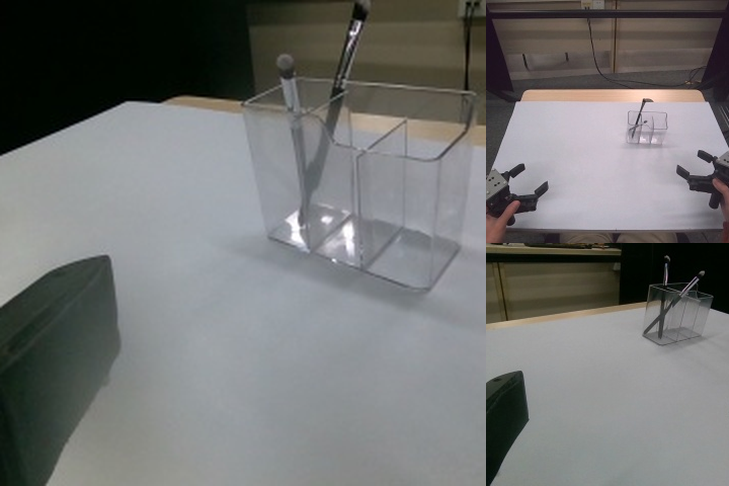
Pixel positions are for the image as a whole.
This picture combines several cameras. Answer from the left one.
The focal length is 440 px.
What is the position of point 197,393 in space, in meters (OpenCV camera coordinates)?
(-0.022, 0.076, 0.224)

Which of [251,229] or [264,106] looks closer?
[264,106]

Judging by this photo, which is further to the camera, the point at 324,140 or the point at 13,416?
the point at 324,140

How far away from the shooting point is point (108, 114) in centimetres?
66.5

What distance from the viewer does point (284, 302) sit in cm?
26.6

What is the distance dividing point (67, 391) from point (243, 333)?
0.18 m

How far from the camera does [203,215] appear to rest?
0.37 metres

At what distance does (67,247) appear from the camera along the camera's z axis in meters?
0.37

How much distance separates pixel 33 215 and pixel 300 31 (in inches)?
56.18

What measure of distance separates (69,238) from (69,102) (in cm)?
72.5

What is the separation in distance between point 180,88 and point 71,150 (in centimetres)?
73.3

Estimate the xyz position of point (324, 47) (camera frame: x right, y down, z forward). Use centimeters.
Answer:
(29.6, -70.2, 155.1)

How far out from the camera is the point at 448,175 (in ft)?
0.70

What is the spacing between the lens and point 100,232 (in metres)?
0.38

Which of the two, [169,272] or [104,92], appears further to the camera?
[104,92]

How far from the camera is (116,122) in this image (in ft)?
2.05

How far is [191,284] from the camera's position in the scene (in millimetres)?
298

